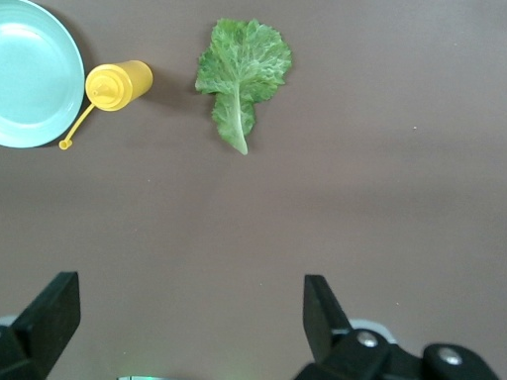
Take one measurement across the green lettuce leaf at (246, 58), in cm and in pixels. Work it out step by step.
Physical span ~ 13.8 cm
Endpoints: (214, 119), (264, 25)
Apparent span = sqrt((264 - 214)**2 + (119 - 25)**2) = 106 px
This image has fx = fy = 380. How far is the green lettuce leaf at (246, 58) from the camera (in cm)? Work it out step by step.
Distance = focal length * physical span / apparent span = 380 * 13.8 / 106 = 49.5 cm
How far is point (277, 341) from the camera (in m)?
0.62
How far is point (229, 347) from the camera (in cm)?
63.1
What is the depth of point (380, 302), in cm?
59.8
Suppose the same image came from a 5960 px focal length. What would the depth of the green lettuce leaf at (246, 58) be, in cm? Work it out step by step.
Distance = focal length * physical span / apparent span = 5960 * 13.8 / 106 = 775.9 cm
